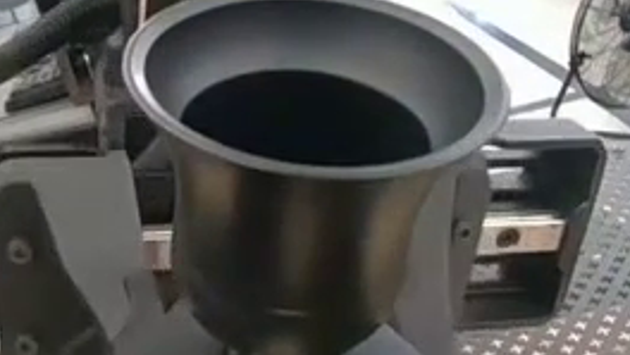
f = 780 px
[request] Pixel 569,108 vs pixel 115,241: is the first one farther from the camera?
[reply] yes
[request] What's the difference between how far pixel 507,32 is and how far pixel 65,337 is from the camera? Round it. Say it as you would aloud.
[reply] three hundred forty-eight centimetres
[request] Give me the difference in range between pixel 597,101 and pixel 581,299, the first being farther. Round it. Say it as you would aloud.
[reply] two hundred twenty-eight centimetres
[request] Let me know whether pixel 607,101 is farther from the camera than 400 centimetres.
[reply] no
[request] need distance pixel 507,32 to pixel 569,108
Round it. Say it as you would aloud.
[reply] eighty-six centimetres
